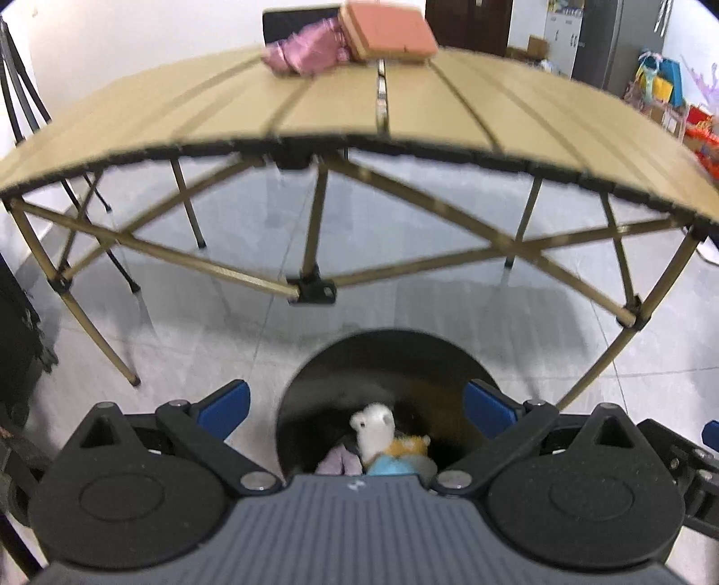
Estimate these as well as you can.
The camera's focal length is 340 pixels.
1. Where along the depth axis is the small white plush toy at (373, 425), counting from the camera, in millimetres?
452
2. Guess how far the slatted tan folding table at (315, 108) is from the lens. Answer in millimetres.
175
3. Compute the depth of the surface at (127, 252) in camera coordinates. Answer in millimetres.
843
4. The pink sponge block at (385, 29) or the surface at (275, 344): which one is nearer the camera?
pink sponge block at (385, 29)
